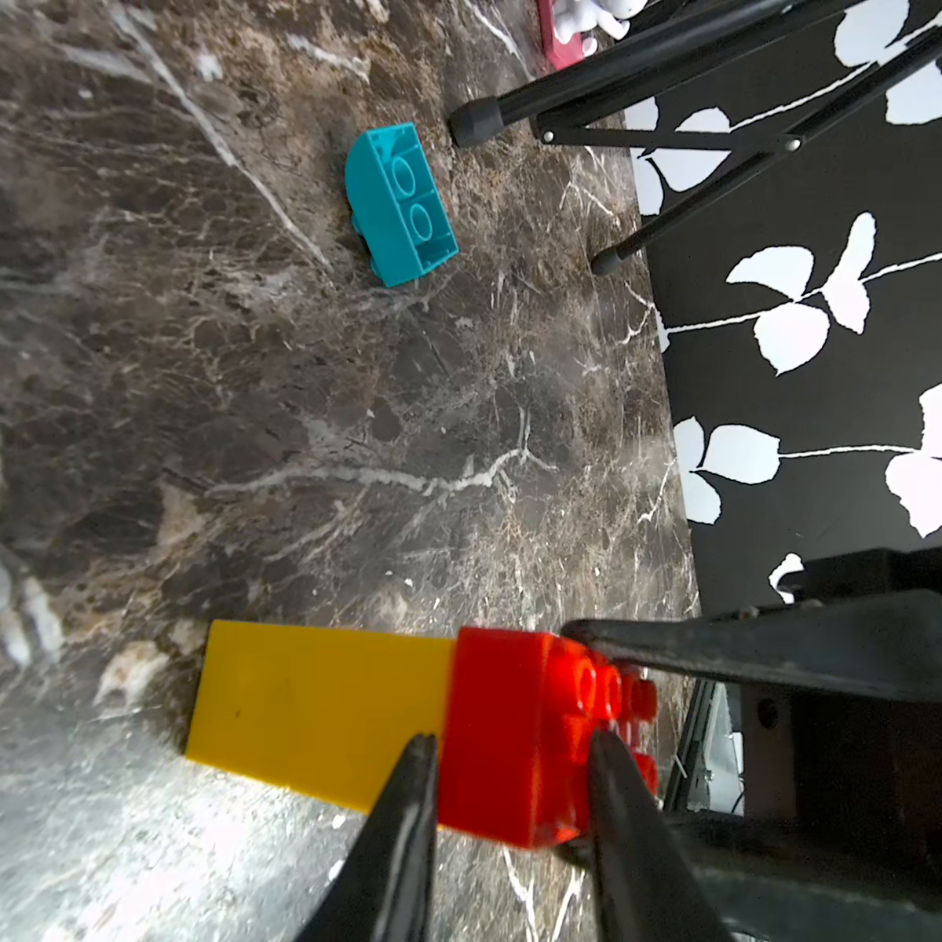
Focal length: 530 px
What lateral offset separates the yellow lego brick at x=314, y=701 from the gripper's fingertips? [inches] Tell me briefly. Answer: Looks like 1.6 inches to the left.
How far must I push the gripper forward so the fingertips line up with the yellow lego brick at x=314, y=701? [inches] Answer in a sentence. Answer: It's 0.7 inches.
